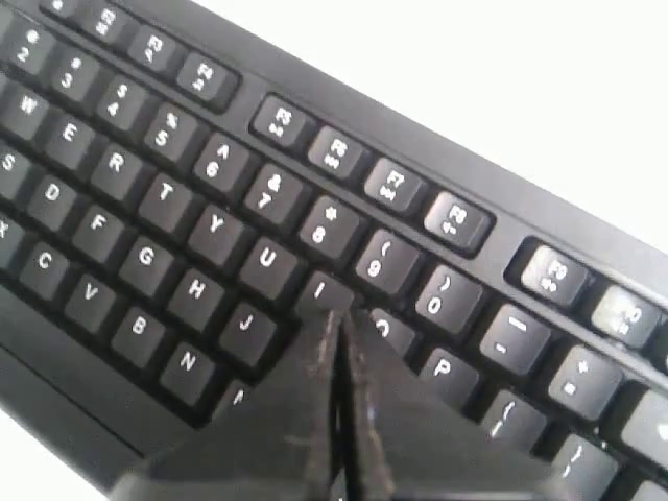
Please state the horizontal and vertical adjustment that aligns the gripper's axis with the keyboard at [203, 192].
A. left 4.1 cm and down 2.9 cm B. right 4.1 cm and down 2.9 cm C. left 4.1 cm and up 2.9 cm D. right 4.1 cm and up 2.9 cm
C.
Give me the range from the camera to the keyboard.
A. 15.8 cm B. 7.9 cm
A.
